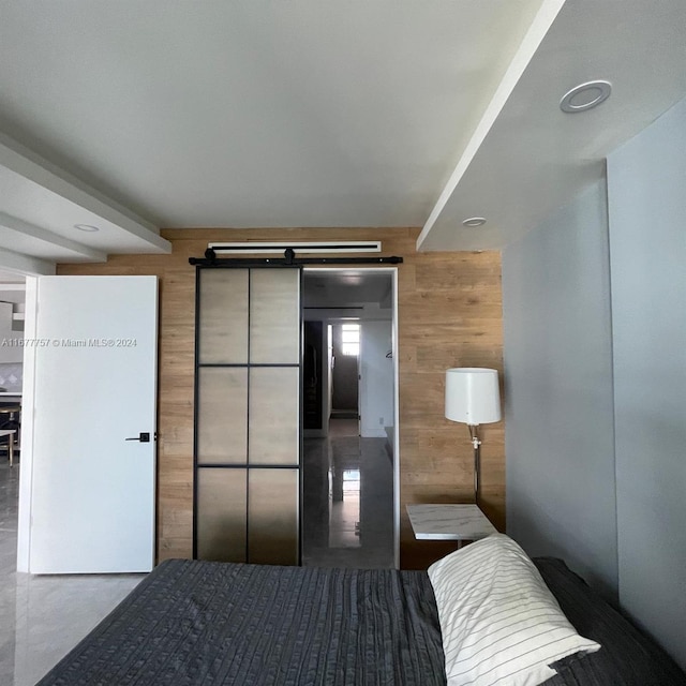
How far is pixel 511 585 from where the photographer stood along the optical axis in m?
1.22

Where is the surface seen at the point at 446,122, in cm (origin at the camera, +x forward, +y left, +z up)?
(156, -43, 92)

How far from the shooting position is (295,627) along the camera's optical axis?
4.51ft

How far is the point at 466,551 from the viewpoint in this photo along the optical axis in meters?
1.55

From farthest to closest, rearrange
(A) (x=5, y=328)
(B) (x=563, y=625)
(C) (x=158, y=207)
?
(A) (x=5, y=328)
(C) (x=158, y=207)
(B) (x=563, y=625)

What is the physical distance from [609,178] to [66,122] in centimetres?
216

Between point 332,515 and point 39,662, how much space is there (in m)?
2.45

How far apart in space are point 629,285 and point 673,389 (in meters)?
0.38

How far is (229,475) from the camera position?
2.85m

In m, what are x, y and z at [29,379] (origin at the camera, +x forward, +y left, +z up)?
(2.83, 2.37, -0.28)

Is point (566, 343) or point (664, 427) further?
point (566, 343)

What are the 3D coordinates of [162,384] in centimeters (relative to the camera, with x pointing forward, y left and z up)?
(289, 140, -32)

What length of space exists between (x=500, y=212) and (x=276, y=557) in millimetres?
2797

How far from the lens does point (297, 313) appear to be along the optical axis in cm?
289

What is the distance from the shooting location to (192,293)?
2.92m

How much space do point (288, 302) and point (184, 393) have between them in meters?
1.07

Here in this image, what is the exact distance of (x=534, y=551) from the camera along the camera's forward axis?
2260 mm

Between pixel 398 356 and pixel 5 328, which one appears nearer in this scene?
pixel 398 356

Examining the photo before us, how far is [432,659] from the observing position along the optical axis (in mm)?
1213

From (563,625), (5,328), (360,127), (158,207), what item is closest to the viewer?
(563,625)

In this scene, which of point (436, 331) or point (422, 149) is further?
point (436, 331)

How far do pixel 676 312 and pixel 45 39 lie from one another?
206 centimetres

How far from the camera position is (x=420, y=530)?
2.12 metres
